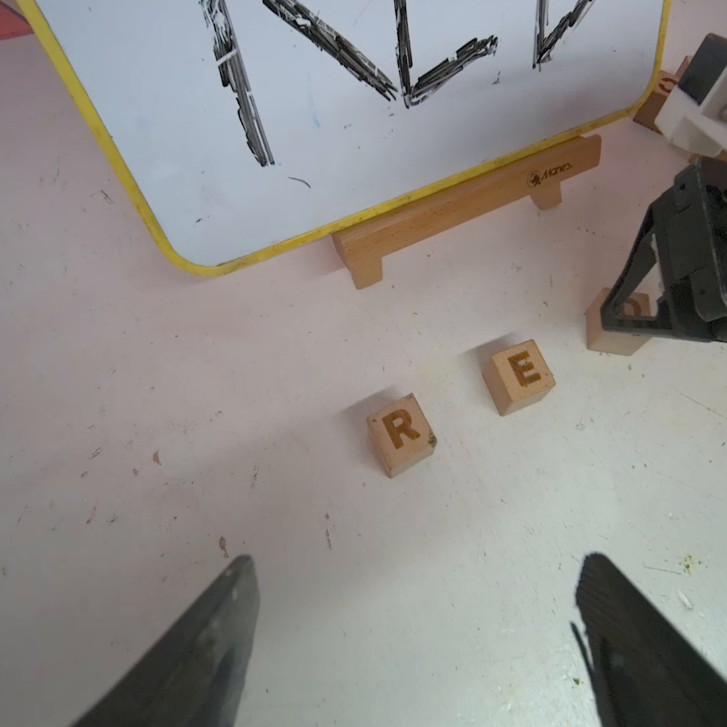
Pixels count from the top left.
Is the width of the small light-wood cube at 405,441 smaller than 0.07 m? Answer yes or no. Yes
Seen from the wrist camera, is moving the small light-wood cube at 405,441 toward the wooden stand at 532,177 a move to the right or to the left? Right
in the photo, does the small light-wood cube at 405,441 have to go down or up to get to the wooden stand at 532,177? Up
